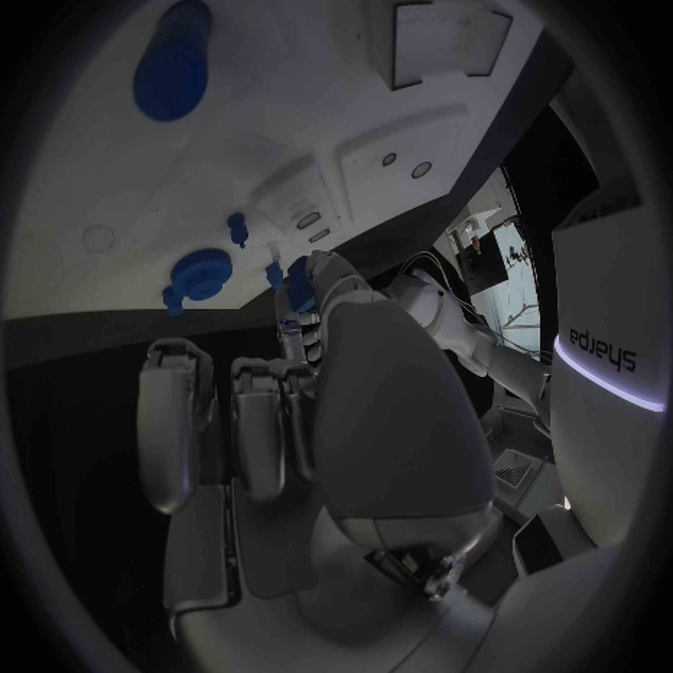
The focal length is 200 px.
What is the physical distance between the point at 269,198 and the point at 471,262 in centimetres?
173.0

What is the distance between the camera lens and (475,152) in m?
0.160

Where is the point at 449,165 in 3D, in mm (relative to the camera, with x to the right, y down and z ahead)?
(130, -155, 166)

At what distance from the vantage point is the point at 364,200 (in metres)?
0.184

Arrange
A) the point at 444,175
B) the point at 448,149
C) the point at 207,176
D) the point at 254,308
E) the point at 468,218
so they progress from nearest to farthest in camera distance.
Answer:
the point at 207,176 < the point at 448,149 < the point at 444,175 < the point at 254,308 < the point at 468,218

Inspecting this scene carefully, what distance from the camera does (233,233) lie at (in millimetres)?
132

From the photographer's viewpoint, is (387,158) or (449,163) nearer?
(387,158)

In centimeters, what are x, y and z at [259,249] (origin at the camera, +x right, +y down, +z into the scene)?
(-8.4, -7.7, 19.5)

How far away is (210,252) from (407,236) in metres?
0.376

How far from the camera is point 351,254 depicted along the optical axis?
1.172ft

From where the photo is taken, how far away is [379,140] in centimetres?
11.3

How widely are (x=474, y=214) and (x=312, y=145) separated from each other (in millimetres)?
1529

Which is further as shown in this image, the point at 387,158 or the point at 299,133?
the point at 387,158

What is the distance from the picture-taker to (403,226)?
318 mm

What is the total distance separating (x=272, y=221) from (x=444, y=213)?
1.136 ft

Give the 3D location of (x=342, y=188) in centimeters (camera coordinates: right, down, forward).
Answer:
(0.7, -11.0, 16.1)

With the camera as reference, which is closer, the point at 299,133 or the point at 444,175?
the point at 299,133

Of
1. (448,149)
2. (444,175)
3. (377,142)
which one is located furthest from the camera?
(444,175)

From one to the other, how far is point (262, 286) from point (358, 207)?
0.185m

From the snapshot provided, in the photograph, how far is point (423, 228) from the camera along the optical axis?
14.80 inches

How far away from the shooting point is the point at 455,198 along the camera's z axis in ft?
0.901

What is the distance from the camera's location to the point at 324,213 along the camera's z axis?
0.575 ft

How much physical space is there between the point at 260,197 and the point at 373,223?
0.175 meters
